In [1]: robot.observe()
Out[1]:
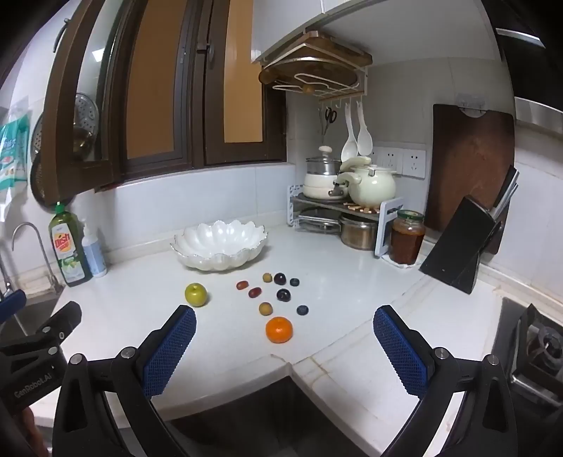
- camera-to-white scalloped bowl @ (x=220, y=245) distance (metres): 0.684
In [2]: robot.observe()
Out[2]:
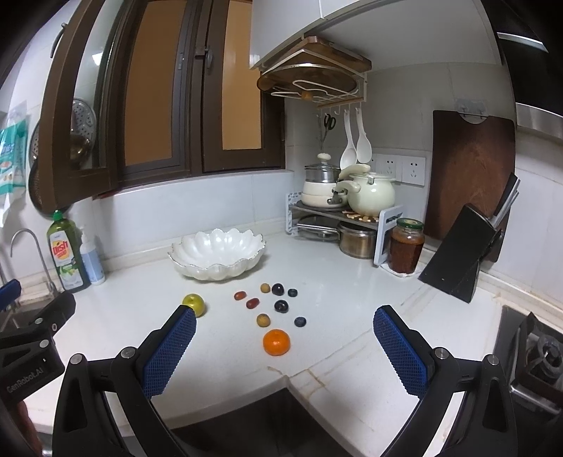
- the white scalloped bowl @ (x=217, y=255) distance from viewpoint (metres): 0.677
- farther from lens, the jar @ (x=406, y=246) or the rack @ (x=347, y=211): rack
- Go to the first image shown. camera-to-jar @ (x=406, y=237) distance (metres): 0.525
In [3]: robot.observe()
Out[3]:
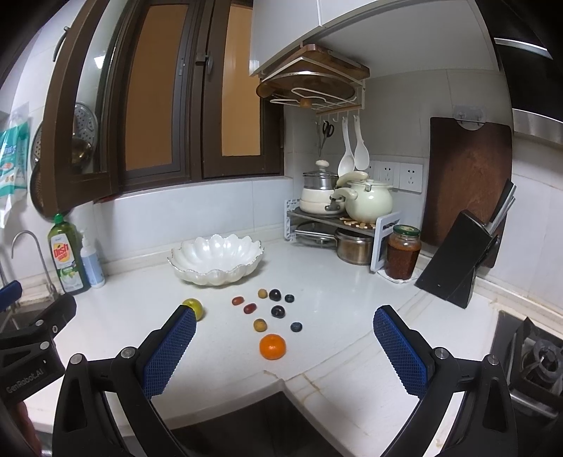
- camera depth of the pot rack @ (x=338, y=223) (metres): 0.668
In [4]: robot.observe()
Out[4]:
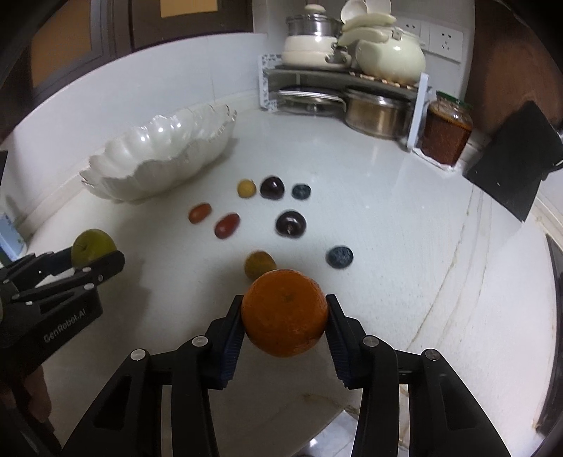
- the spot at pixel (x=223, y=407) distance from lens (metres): 0.111
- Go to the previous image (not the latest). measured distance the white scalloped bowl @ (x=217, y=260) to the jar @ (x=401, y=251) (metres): 0.564
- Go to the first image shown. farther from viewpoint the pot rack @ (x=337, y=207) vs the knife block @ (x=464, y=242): pot rack
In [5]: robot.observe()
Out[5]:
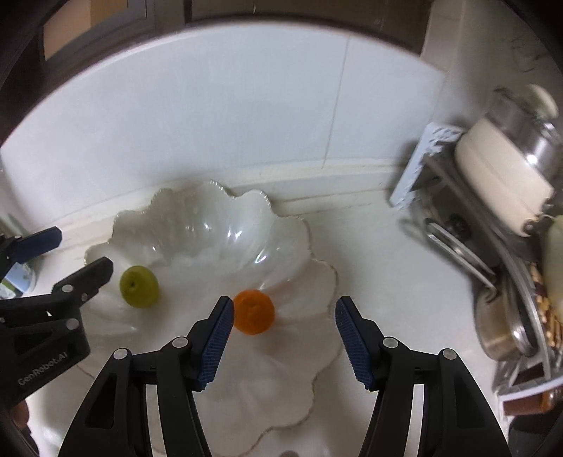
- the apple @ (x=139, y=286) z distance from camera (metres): 0.188
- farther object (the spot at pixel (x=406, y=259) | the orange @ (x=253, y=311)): spot at pixel (x=406, y=259)
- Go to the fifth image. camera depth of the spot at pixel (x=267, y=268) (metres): 0.240
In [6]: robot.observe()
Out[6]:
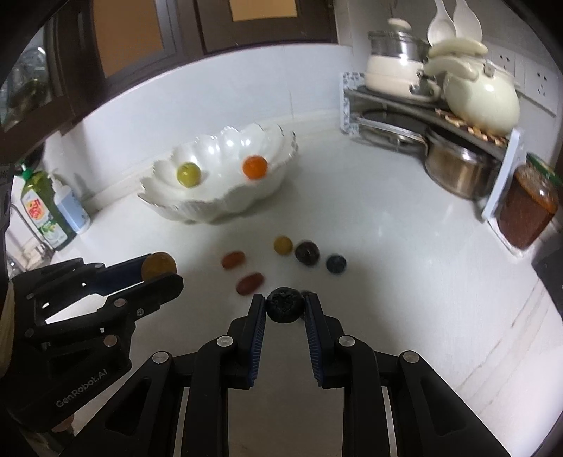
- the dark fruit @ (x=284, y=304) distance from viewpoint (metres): 0.116
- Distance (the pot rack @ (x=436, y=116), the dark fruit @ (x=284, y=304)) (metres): 0.378
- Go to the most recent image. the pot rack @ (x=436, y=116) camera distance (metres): 0.251
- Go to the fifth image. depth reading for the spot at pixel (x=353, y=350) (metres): 0.083
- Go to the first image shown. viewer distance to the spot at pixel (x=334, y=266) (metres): 0.575
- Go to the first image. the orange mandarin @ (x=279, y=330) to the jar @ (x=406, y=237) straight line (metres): 0.421
